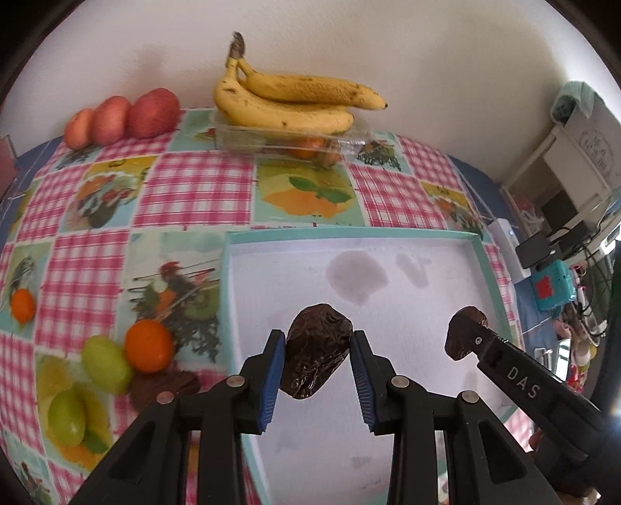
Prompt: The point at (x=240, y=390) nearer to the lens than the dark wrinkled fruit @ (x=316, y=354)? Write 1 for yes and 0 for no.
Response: 1

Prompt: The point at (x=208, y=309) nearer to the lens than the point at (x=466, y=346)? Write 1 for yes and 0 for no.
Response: 0

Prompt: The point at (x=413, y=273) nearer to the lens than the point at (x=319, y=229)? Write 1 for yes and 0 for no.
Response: 0

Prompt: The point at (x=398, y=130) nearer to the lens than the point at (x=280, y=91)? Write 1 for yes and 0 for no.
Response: 0

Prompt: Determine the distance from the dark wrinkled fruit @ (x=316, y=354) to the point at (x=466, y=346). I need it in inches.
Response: Looks like 4.4 inches.

